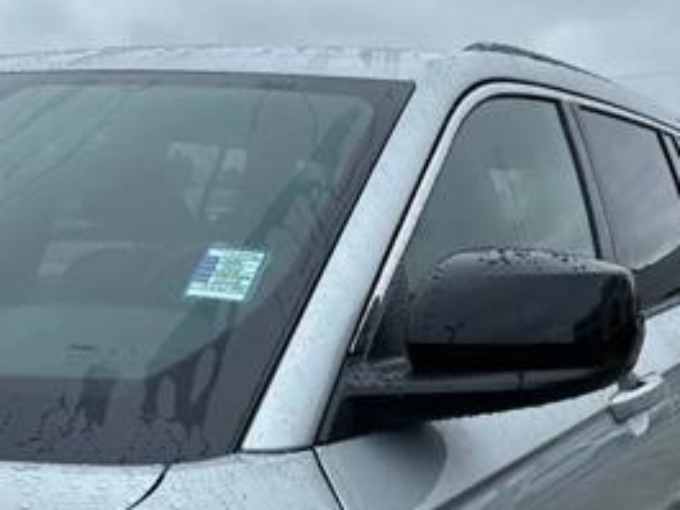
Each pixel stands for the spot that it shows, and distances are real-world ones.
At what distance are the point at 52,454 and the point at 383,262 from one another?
0.55 meters

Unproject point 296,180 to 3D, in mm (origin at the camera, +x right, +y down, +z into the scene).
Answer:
(-65, -113, 2078)

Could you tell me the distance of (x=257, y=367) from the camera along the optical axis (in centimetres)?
172

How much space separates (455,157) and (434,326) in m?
0.67

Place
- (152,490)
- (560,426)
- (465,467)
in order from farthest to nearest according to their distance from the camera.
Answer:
1. (560,426)
2. (465,467)
3. (152,490)

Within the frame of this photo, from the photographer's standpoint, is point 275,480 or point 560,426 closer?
point 275,480

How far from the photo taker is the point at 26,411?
5.52ft

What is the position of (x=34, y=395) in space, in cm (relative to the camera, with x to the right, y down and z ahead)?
(-37, 17, 172)

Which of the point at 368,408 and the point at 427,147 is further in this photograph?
the point at 427,147

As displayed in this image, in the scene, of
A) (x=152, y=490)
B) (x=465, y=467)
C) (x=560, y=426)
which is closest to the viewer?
(x=152, y=490)

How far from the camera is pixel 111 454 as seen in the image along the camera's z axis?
159 centimetres

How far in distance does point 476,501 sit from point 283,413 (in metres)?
0.38

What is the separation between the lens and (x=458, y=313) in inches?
66.6

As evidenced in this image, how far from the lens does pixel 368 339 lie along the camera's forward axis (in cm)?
183

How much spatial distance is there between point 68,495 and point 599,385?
75cm

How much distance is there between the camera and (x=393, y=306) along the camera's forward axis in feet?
6.30

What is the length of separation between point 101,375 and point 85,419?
4.3 inches

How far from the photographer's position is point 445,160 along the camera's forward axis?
2.23 metres

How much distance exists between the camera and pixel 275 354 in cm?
173

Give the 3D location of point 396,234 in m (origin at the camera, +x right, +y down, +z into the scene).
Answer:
(0.08, -0.03, 1.97)

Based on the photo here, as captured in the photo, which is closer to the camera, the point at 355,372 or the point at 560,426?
the point at 355,372

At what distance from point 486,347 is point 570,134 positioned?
134 cm

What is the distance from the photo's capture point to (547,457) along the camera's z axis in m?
2.18
